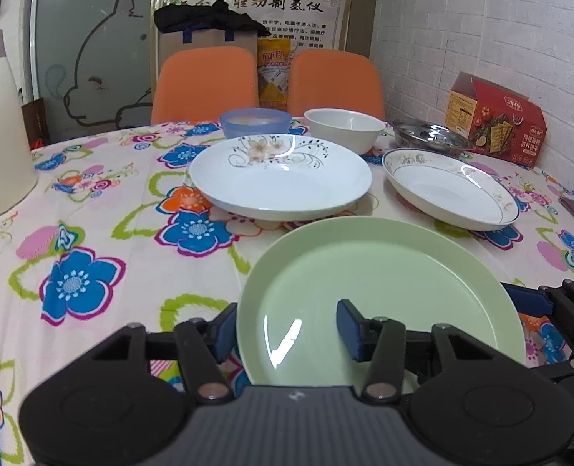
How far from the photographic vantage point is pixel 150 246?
0.213m

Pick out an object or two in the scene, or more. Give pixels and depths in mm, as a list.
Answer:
- green plate (367,290): 175 mm

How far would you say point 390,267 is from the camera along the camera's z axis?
190 mm

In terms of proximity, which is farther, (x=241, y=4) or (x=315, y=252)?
(x=241, y=4)

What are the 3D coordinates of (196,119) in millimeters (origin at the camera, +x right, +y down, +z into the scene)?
(-299, -370, 849)

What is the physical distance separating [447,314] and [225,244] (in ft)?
0.553

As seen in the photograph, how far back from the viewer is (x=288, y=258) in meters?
0.186

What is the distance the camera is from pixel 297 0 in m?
1.028

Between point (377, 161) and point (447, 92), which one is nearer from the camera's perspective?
point (377, 161)

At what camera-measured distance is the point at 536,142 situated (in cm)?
43.8

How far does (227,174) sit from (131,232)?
0.121 m

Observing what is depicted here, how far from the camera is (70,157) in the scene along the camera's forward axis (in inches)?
14.60

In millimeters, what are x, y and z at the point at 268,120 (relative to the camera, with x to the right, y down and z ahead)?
(-28, -169, 405)

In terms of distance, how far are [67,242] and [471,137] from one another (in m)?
0.661

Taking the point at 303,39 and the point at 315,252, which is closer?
the point at 315,252

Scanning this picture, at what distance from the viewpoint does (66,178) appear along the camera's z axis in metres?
0.312

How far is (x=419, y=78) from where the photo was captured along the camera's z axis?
0.902m

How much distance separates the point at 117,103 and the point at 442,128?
150.2cm
